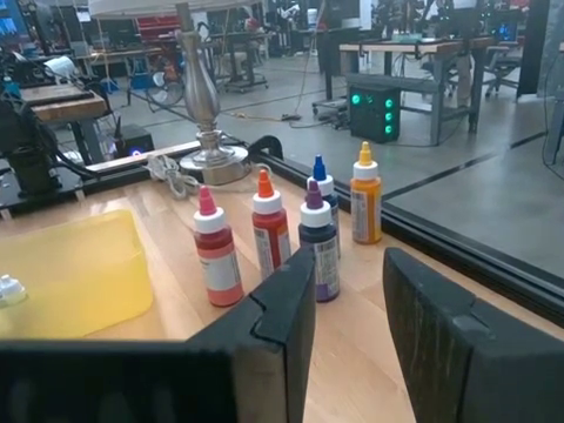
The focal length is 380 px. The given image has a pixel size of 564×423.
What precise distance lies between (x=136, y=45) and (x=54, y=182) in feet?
15.188

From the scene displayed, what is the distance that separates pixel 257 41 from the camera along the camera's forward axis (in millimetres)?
5127

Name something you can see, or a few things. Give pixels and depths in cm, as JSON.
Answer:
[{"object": "tall bottles", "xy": [269, 233], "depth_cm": 37.2}]

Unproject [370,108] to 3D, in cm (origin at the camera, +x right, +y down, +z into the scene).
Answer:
(93.8, -108.3, 393.5)

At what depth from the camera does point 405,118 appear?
4.620 meters

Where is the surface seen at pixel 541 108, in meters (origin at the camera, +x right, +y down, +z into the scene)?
(3.326, -1.320, 4.610)

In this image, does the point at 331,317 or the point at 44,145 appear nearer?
the point at 331,317

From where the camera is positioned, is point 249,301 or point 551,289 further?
point 551,289

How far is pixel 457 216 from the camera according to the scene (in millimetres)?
2481

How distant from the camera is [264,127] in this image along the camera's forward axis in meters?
4.627

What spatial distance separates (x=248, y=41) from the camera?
16.609 ft

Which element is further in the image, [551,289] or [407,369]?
[551,289]

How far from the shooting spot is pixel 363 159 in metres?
0.421

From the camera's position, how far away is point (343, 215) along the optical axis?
20.53 inches

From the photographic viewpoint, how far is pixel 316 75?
5.543m

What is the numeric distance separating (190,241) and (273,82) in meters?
5.358

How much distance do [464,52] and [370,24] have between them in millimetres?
1089

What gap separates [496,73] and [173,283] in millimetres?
5446
